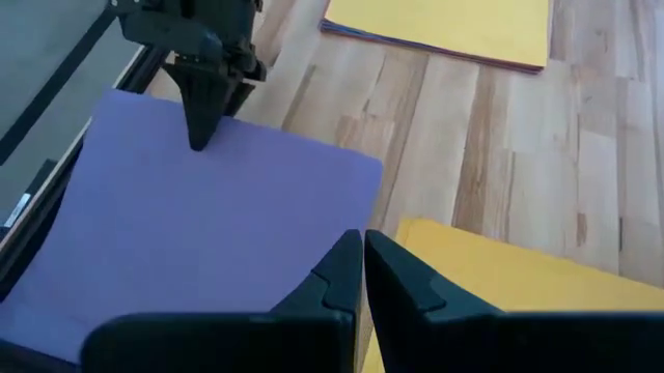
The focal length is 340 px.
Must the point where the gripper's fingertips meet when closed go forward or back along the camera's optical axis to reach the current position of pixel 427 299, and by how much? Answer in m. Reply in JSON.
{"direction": "back", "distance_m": 0.048}

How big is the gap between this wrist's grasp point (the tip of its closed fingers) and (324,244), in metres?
0.227

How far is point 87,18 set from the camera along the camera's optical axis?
142.8 cm

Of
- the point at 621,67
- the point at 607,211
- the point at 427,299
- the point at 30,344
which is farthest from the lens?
the point at 621,67

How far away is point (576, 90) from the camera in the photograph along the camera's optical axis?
436 millimetres

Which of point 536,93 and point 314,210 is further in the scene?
point 536,93

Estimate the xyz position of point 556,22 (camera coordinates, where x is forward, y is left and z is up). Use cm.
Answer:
(48.4, -32.4, 24.5)

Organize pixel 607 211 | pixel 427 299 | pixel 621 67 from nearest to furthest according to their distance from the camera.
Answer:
pixel 427 299, pixel 607 211, pixel 621 67

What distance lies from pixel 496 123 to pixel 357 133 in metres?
0.174

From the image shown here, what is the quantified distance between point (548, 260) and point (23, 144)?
159.6cm

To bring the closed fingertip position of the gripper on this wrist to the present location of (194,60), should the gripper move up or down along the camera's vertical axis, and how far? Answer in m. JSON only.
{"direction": "up", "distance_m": 0.123}

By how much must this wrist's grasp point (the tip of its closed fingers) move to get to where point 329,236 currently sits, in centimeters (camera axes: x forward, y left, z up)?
(22.5, 1.5, -2.8)

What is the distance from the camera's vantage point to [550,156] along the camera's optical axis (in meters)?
0.397

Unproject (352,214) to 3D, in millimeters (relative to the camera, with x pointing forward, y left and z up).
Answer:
(341, -18, -25)

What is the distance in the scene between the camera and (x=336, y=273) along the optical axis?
0.073 metres

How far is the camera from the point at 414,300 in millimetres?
62

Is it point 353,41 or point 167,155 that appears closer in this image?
point 167,155

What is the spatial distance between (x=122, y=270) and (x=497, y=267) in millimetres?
372

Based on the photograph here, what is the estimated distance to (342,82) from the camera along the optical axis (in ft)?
1.428

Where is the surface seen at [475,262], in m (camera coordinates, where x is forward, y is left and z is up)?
(0.339, -0.143, -0.074)

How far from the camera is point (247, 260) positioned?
1.076ft

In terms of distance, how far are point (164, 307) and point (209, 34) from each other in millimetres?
250

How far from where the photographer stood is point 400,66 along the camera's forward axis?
447 millimetres

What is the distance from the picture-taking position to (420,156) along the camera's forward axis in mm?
395

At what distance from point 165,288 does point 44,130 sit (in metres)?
1.302

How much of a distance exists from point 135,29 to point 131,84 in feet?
0.747
